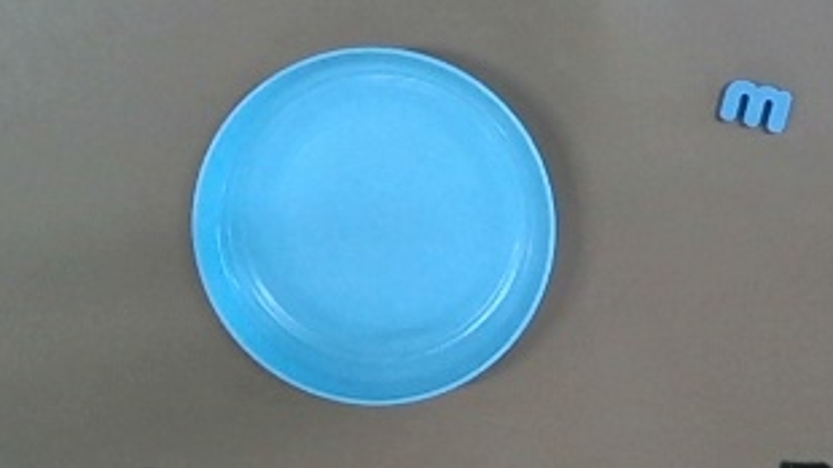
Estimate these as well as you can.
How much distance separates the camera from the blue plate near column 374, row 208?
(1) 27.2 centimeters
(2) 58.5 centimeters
(2)
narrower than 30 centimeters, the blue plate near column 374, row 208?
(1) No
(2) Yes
(2)
